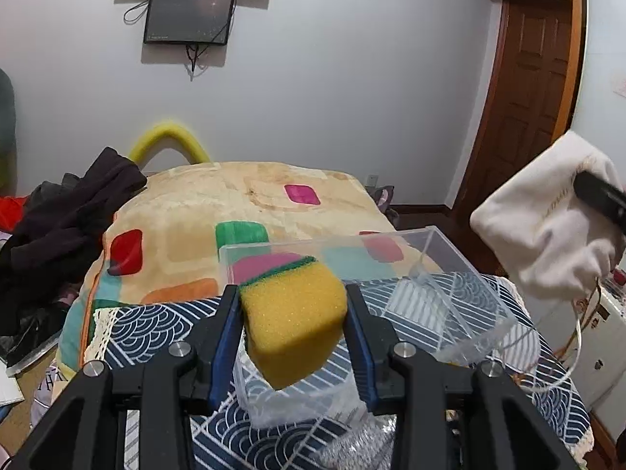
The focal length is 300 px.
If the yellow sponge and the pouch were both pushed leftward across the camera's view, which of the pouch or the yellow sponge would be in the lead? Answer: the yellow sponge
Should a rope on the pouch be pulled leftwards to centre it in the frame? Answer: yes
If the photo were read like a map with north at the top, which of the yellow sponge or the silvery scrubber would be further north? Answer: the yellow sponge
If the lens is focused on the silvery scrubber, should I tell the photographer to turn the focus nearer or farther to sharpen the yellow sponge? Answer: nearer
